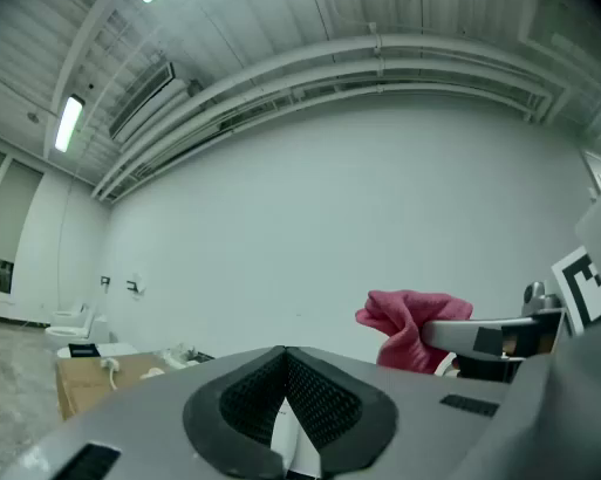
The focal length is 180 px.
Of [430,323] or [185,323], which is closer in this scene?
[430,323]

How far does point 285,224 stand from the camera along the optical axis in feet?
3.392

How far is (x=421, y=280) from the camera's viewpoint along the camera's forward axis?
0.731 metres

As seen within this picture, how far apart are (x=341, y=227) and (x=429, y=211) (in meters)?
0.473

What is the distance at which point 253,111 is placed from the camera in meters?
1.401

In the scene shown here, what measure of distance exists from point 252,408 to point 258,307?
0.920m

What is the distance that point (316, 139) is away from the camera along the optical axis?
1.196m

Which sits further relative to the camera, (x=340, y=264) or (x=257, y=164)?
(x=257, y=164)

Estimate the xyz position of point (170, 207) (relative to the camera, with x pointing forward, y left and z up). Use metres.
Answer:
(1.499, 1.279, 0.352)

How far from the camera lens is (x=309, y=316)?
32.22 inches

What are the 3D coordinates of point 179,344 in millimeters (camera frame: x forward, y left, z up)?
(933, 833, -717)

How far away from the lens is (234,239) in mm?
1109

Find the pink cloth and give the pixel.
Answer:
(414, 317)

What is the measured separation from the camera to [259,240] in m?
1.048

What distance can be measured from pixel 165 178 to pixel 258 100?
1.419 metres

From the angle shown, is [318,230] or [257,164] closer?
[318,230]

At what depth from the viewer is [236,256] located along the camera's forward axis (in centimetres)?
105.9

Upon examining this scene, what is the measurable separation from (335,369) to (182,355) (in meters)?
1.187
